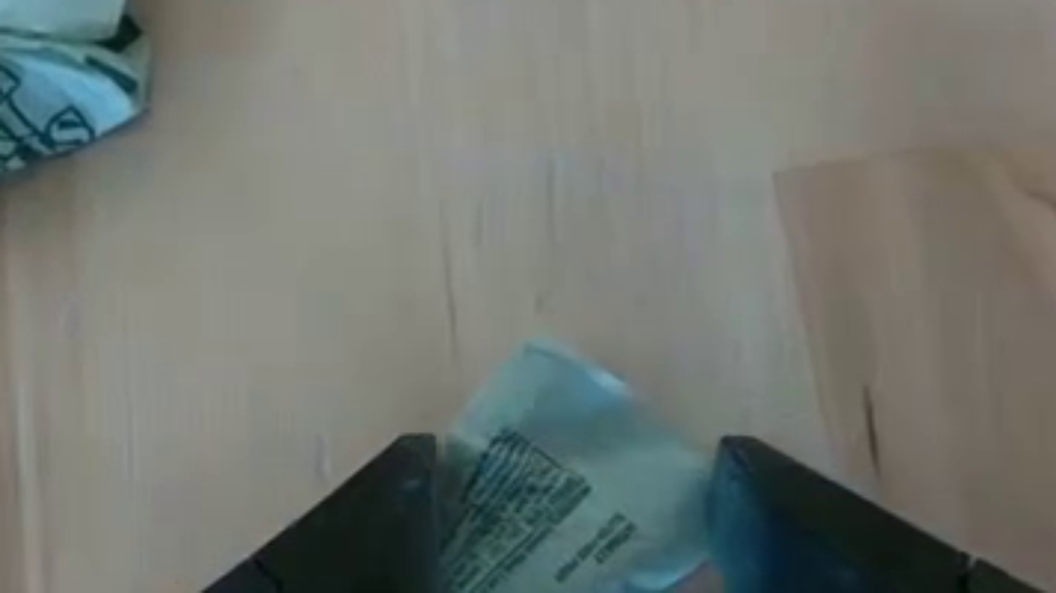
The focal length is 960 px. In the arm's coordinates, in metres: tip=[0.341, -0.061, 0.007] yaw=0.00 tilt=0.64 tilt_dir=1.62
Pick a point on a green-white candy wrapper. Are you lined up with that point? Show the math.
Green-white candy wrapper: pixel (547, 547)
Where the gripper would land if lowered vertically: (584, 479)
Error right in the picture: about -0.004 m
Error up in the picture: about -0.007 m
Picture right, in the arm's axes = (cos(yaw), sin(yaw)) = (cos(0.00), sin(0.00)) = (1.000, 0.000)
Picture up, in the arm's axes = (-sin(yaw), cos(yaw)) = (0.000, 1.000)
Move = error right * picture right + error up * picture up = -0.004 * (1.000, 0.000) + (-0.007) * (0.000, 1.000) = (-0.004, -0.007) m
Goal = tip + move = (0.341, -0.061) + (-0.004, -0.007) = (0.337, -0.068) m
Length of the move = sqrt((-0.004)^2 + (-0.007)^2) = 0.008 m
Lined up (within 0.02 m)? 0.008 < 0.02, so yes
